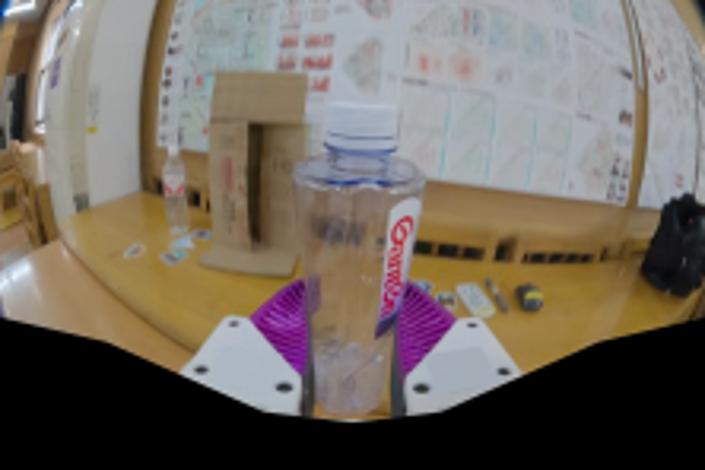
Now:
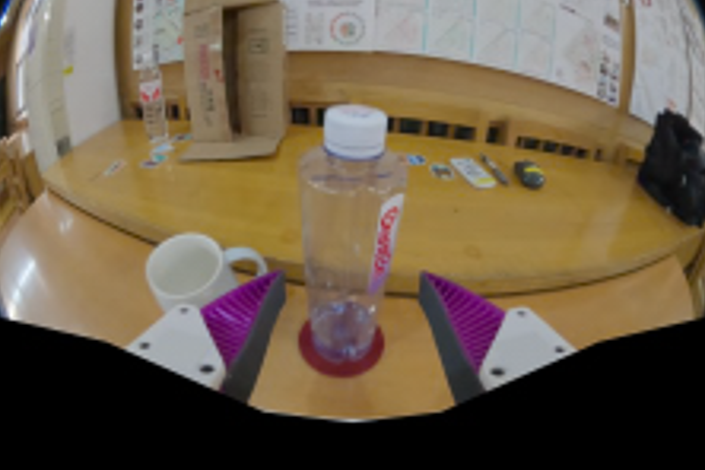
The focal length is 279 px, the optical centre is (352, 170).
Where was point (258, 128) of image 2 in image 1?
[277, 243]
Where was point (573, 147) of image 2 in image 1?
[578, 255]
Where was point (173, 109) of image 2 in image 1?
[194, 197]
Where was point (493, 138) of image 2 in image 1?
[501, 255]
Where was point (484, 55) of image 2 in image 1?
[498, 178]
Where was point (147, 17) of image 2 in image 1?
[174, 96]
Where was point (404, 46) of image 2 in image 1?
[422, 170]
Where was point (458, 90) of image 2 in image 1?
[471, 212]
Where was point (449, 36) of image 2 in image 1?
[465, 160]
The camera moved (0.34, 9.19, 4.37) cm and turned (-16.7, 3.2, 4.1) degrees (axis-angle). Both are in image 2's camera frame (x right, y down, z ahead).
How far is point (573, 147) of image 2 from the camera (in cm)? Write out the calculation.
Same point in image 1: (578, 255)
Lens distortion: too large to triangulate
Depth ~ 66.9 cm
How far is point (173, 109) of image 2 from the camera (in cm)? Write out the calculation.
Same point in image 1: (194, 197)
Lens distortion: too large to triangulate
Depth ~ 78.5 cm
